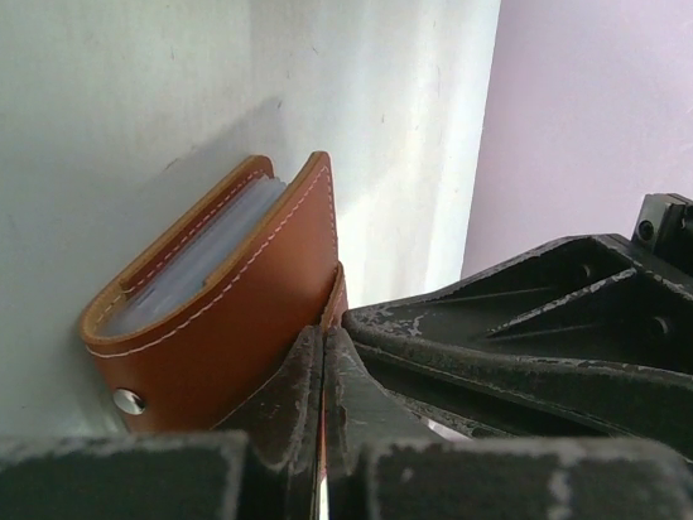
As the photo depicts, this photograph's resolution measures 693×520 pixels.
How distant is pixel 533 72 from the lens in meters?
0.553

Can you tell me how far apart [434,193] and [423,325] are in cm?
23.7

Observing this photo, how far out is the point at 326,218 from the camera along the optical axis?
5.72 inches

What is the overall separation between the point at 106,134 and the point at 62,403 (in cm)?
5.0

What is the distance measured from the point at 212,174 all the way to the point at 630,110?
52.1cm

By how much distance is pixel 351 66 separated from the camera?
19.7 cm

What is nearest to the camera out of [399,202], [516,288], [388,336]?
[388,336]

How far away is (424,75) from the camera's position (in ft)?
0.962

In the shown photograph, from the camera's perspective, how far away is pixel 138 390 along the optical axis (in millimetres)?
99

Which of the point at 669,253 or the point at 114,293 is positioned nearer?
the point at 114,293

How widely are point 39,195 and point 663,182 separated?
587 mm

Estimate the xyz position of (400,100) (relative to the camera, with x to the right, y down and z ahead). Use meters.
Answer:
(0.025, -0.075, 0.260)

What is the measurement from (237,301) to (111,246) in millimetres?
26

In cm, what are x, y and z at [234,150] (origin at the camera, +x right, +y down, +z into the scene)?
(-2.8, -2.7, 13.6)

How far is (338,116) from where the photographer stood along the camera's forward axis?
7.64 inches

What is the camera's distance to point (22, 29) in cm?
7.8

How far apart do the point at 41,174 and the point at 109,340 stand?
0.098 ft

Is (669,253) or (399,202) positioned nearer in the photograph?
(669,253)

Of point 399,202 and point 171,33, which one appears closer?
point 171,33

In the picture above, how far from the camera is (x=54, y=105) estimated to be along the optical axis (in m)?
0.086

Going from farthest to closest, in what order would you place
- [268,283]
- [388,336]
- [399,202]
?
[399,202], [388,336], [268,283]

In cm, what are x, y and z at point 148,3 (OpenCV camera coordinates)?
(-3.7, -4.8, 10.0)

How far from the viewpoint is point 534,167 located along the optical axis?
0.584m
